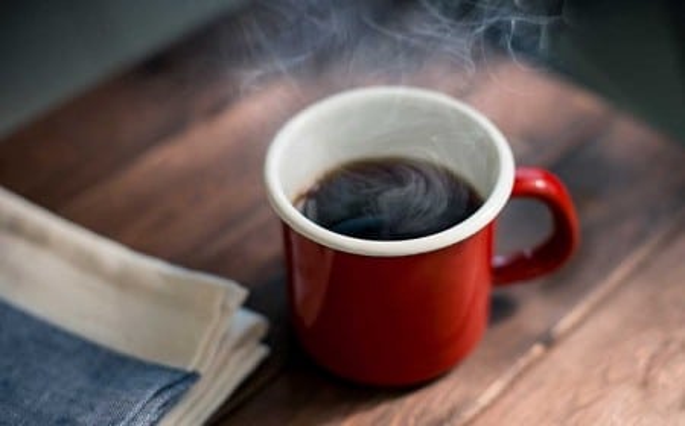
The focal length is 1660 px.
Under 1000 millimeters from the camera, the white mug rim at column 390, row 245? Yes or no?
=> yes
Find the distance between the red mug and the camera. In mm, please. Roughly is fine. Use a full sentence.
=> Measured from the camera, the red mug is 561 millimeters away.
Estimate the distance between the camera and the spot at pixel column 506, row 69. In mm, please. Roughly is fine. Use a full sentence.
=> The picture puts the spot at pixel column 506, row 69 at a depth of 717 millimeters.
